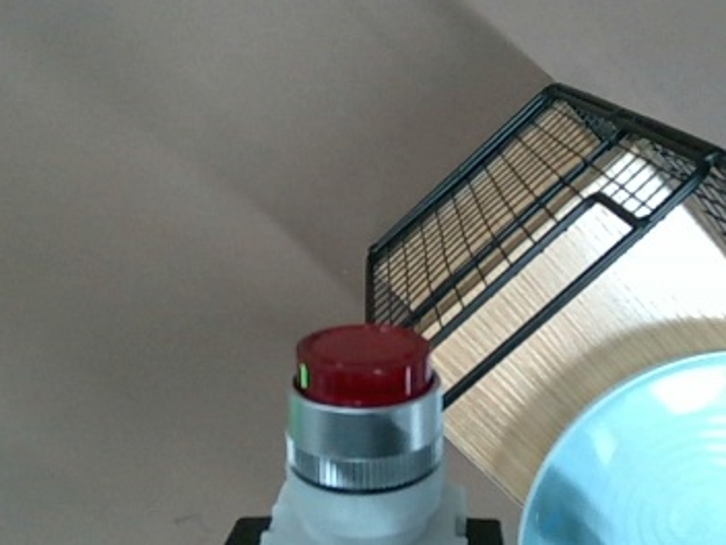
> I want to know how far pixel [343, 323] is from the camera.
523 mm
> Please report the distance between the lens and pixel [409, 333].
146 mm
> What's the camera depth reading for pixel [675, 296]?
347 mm
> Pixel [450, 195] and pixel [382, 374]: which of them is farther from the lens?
pixel [450, 195]
